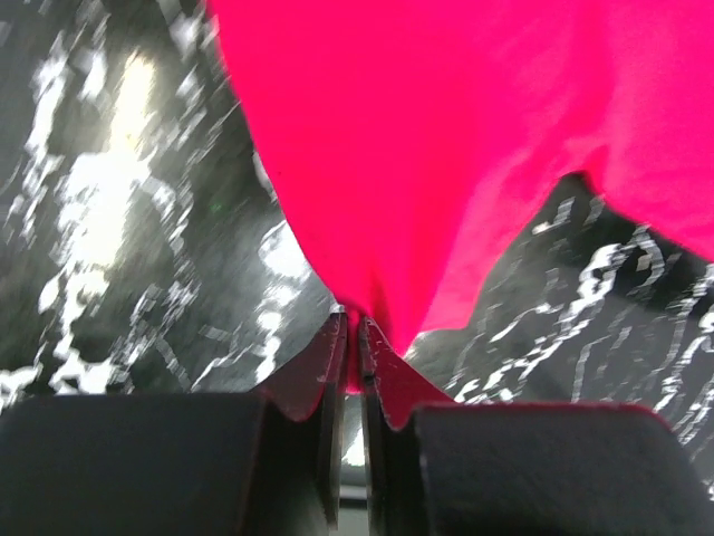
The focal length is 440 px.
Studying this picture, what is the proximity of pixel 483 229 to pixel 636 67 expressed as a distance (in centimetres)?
11.7

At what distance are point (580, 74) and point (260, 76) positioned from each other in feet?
0.534

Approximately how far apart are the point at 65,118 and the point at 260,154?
8.2 cm

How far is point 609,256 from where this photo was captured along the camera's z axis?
283mm

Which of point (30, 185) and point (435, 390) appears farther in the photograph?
point (30, 185)

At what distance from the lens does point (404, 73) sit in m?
0.200

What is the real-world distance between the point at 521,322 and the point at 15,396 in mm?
297

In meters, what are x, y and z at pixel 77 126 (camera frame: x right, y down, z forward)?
(-0.121, -0.062, 0.184)

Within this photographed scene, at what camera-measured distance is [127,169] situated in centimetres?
19.6

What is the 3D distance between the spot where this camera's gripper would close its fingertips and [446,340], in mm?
144

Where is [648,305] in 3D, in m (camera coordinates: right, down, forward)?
(0.209, 0.024, 0.310)

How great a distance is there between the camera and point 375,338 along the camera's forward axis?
0.132 metres

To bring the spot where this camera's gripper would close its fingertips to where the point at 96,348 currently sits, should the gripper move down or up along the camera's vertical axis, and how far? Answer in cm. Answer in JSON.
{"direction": "down", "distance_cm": 2.1}

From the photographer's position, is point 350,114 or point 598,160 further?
point 598,160

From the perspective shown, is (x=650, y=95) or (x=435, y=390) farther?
(x=650, y=95)

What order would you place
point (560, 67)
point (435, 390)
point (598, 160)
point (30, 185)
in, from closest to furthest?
1. point (435, 390)
2. point (30, 185)
3. point (560, 67)
4. point (598, 160)

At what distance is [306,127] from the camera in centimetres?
20.0

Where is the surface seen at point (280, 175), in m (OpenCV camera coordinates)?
(-0.037, -0.046, 0.208)

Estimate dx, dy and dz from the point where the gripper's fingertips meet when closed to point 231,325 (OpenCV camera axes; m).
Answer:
(-0.068, 0.010, 0.090)

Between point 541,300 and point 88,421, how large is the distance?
288 mm

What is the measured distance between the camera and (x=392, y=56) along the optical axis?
0.196m

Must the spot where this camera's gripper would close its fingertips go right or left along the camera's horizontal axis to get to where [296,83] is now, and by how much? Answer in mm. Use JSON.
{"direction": "left", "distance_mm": 26}

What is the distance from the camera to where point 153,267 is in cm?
21.6

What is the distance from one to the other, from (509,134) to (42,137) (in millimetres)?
216

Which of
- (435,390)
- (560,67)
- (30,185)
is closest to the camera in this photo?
(435,390)

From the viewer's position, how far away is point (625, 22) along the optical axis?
218 millimetres

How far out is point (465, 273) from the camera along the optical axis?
251 mm
